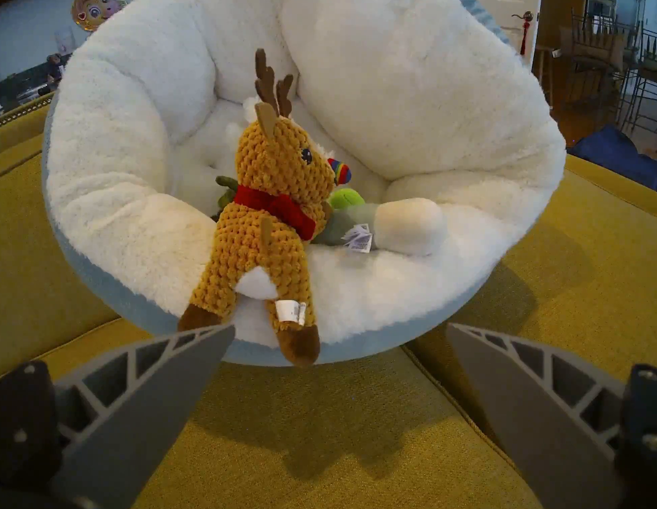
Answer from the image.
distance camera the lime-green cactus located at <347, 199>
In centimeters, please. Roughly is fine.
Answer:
Roughly 32 cm
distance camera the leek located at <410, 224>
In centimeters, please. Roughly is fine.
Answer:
Roughly 26 cm
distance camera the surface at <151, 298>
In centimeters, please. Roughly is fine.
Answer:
Roughly 21 cm
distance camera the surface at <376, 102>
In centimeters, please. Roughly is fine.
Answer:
Roughly 33 cm
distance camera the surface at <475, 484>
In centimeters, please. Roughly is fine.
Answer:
Roughly 25 cm
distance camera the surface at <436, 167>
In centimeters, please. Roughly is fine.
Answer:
Roughly 36 cm
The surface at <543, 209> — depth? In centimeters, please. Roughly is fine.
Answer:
Roughly 33 cm
